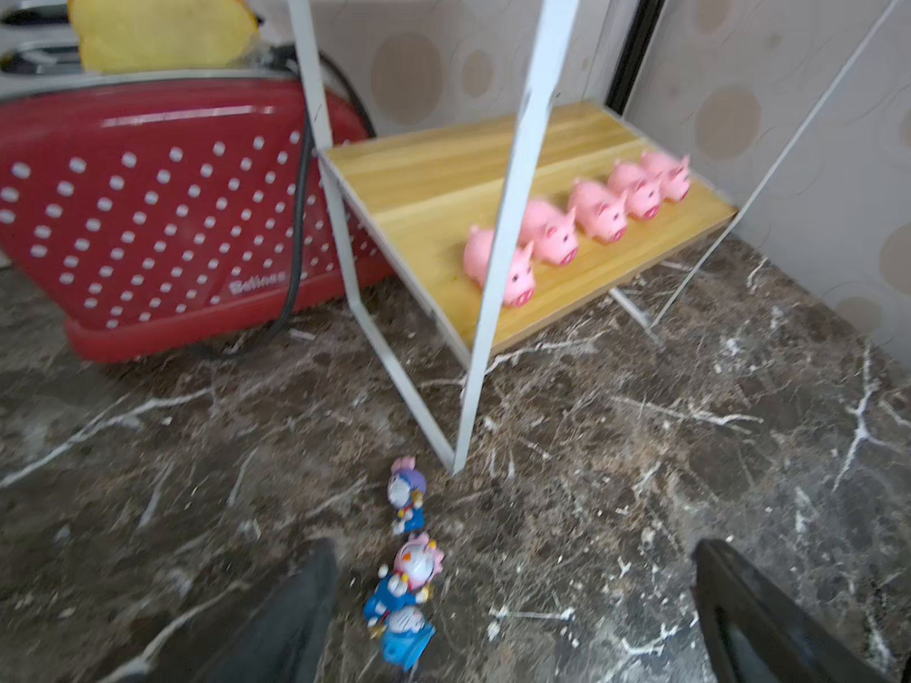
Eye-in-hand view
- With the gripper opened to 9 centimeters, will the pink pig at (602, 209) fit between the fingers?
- yes
